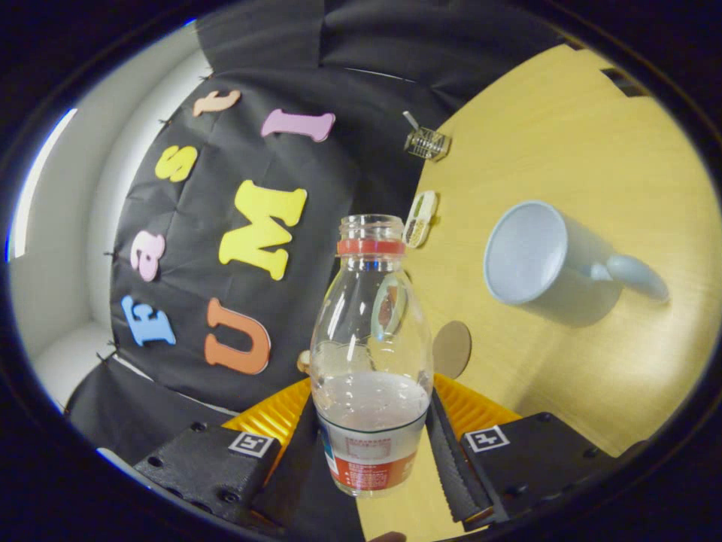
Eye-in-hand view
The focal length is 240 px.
Find a round brown coaster. Give the pixel, then the depth in cm.
[453, 347], 30.6 centimetres
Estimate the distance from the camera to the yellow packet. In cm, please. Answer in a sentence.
I can't answer that: there isn't a yellow packet in the photo.
Distance of point [240, 208] from the lens (cm)? Answer in a sentence.
From the look of it, point [240, 208] is 77.4 centimetres from the camera.
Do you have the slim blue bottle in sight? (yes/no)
no
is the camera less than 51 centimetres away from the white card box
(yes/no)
I can't answer that: there isn't a white card box in the photo.
Along the viewing direction, how far away is point [335, 208] (cm)? Answer in a sentence.
The distance from the camera to point [335, 208] comes out to 80.3 centimetres.
